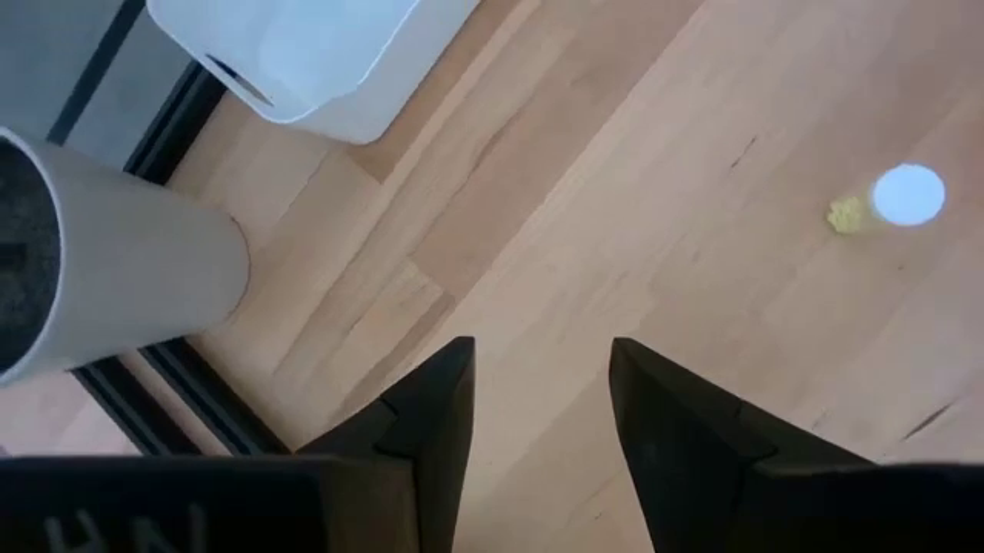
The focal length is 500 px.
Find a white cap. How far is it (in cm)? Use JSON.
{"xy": [910, 191], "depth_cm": 21.4}
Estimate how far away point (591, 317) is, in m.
0.306
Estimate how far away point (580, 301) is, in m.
0.308
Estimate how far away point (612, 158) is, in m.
0.303
